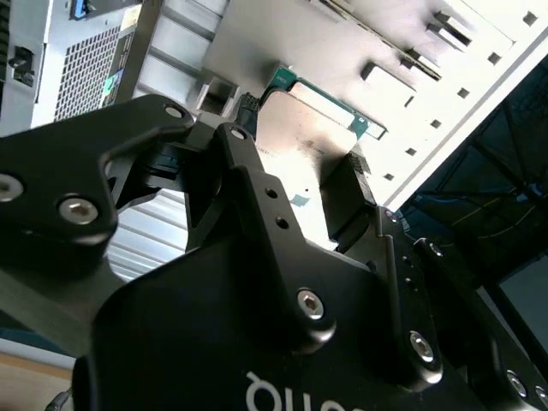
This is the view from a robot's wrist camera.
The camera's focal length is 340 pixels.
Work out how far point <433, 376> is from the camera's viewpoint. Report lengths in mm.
70 mm
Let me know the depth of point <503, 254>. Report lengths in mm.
1604 mm
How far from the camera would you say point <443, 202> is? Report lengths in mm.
1407 mm
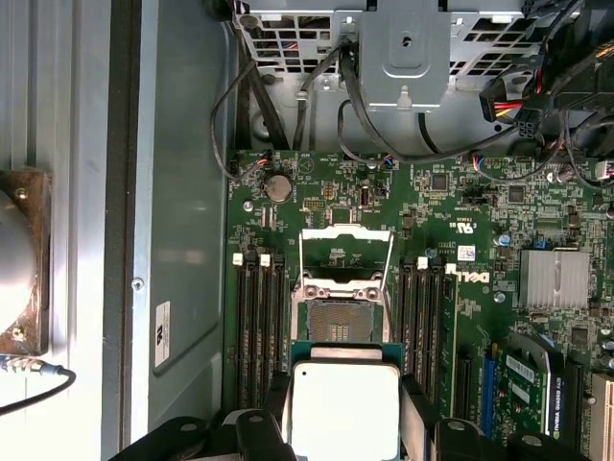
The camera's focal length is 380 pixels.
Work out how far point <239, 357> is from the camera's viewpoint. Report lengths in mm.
299 mm
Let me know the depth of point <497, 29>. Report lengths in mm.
227 mm
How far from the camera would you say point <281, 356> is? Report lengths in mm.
298 mm
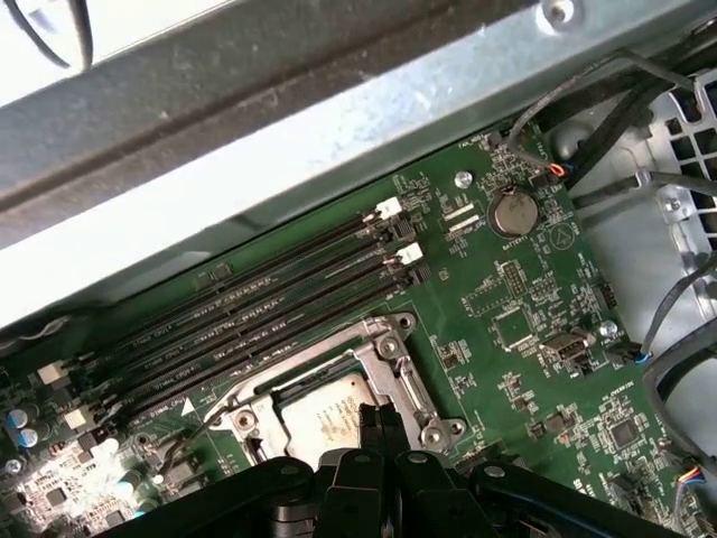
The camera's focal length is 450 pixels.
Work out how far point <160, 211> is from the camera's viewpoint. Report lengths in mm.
46 mm
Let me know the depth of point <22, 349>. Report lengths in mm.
187 mm
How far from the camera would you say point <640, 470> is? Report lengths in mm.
222 mm
